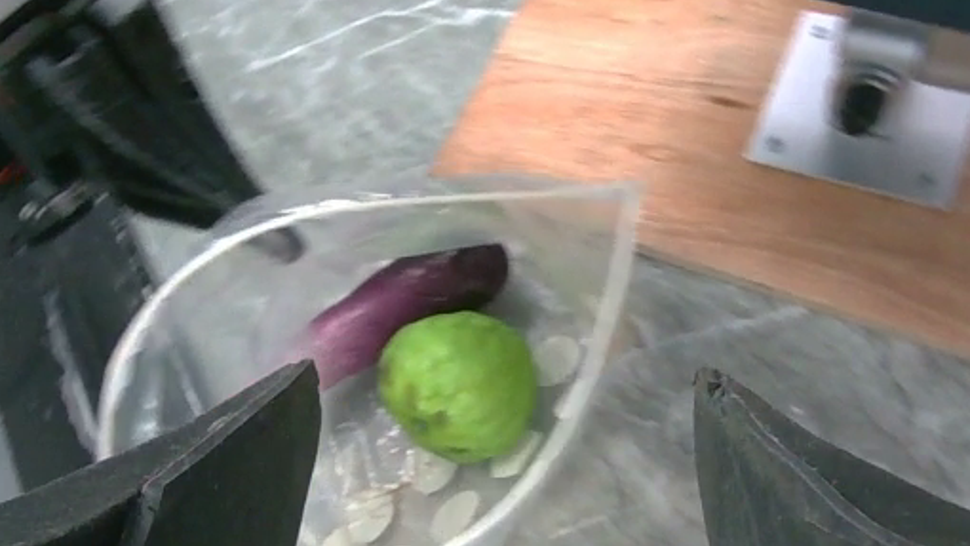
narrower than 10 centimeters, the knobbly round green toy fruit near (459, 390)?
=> Yes
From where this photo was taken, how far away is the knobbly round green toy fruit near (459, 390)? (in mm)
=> It's 370 millimeters away.
